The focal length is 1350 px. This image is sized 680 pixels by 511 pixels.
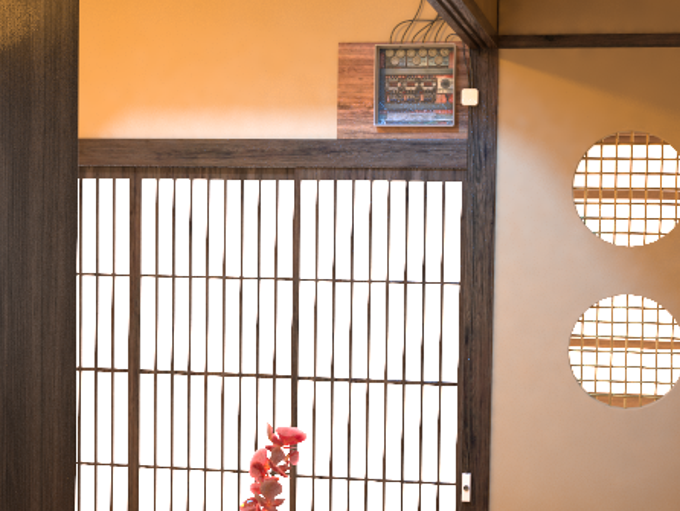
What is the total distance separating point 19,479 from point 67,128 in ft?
1.09

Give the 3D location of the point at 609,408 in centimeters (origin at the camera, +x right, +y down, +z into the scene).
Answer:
(99, 56, 493)

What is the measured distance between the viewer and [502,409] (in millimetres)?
5013

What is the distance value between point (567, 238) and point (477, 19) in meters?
0.99

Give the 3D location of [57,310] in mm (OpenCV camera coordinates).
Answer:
(-265, 52, 1277)

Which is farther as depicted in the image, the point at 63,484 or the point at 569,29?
the point at 569,29

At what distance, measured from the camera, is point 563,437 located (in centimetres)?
496

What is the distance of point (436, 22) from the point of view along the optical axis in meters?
5.05

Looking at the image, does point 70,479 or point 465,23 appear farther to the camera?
point 465,23

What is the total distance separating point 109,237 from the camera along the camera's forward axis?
25.1 feet

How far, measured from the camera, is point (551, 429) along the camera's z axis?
498cm

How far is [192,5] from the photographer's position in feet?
17.3

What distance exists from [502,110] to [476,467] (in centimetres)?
133

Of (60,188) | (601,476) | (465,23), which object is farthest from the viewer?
(601,476)

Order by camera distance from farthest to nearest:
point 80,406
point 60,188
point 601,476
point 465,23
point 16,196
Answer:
point 80,406, point 601,476, point 465,23, point 60,188, point 16,196

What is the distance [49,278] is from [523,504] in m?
3.97

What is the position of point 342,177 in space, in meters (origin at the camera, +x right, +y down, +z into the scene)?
(0.01, -0.29, 5.15)

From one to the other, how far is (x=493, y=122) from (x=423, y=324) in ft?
2.61

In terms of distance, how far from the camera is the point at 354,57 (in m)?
5.12

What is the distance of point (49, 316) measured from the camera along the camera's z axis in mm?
1260

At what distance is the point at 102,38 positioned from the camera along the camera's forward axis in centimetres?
534

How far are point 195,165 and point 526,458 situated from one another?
1688mm

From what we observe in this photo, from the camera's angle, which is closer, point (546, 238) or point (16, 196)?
point (16, 196)
